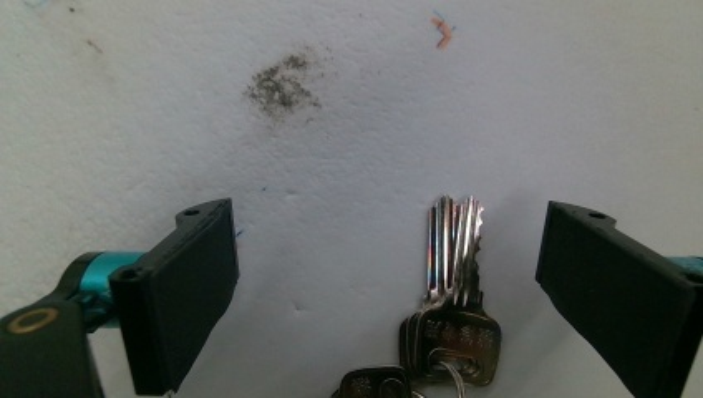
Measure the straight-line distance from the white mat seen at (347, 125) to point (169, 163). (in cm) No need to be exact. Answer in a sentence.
They're about 6 cm apart.
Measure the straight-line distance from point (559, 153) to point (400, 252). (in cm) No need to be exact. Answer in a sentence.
They're about 6 cm apart.
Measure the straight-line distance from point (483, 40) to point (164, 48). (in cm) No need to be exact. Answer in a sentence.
They're about 11 cm apart.
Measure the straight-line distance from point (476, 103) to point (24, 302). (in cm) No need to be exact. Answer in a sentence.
They're about 15 cm apart.
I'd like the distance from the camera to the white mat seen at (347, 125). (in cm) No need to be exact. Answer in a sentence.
I'd estimate 11 cm.
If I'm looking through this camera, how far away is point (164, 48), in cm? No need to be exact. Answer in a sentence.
That's 12 cm.
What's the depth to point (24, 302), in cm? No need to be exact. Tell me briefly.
About 11 cm.
